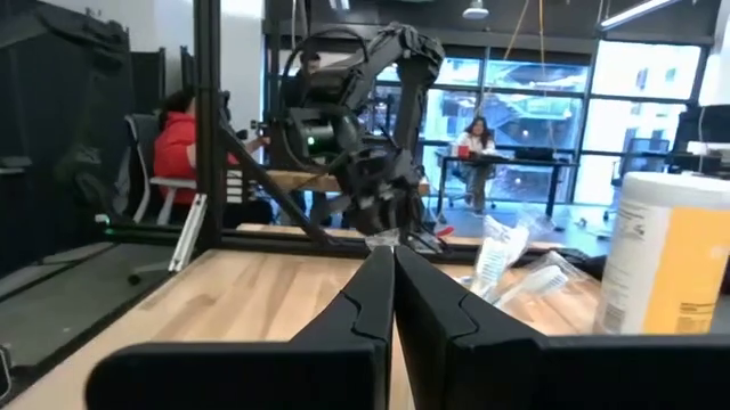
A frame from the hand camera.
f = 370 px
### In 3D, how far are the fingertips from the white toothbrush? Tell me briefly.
Distance from the claw tips to the white toothbrush is estimated at 211 mm.

